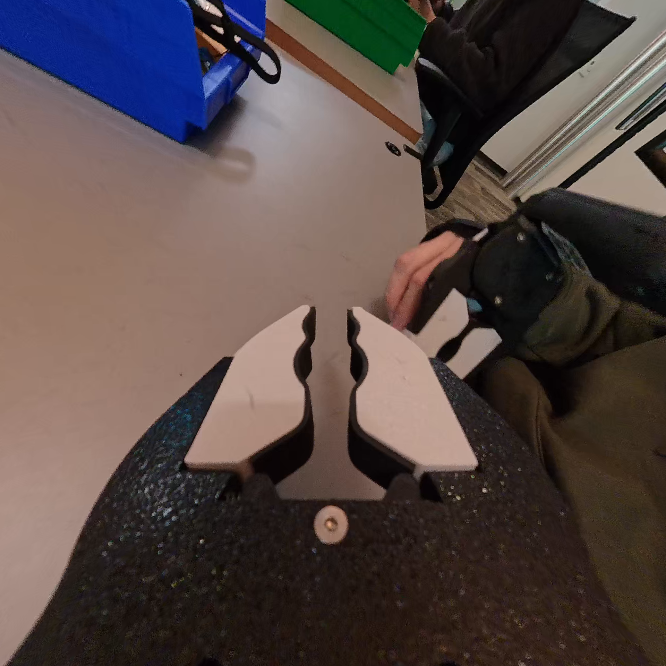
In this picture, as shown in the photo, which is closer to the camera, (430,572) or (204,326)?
(430,572)

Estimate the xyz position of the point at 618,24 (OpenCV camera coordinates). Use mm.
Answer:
(747, -806, 730)

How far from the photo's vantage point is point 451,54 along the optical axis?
29.22 inches

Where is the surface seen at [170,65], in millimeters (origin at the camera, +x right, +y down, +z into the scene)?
(-122, -200, 209)

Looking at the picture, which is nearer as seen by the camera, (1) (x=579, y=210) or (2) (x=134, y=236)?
(1) (x=579, y=210)

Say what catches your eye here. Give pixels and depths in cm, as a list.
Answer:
- grey table (144, 270): 19.7 cm

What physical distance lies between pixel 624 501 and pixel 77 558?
0.35 metres

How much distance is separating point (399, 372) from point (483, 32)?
1137mm

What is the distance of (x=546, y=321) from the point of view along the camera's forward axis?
0.30m

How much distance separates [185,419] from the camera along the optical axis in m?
0.07

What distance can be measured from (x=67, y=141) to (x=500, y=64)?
1019 mm

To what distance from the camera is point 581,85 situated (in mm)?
2794

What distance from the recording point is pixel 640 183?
2.21m

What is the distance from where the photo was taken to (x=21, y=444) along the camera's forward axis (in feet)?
0.44

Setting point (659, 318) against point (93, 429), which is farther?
point (659, 318)

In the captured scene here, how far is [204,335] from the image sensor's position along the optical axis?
19.6 cm

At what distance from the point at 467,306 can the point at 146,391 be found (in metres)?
0.21

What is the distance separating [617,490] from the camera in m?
0.23
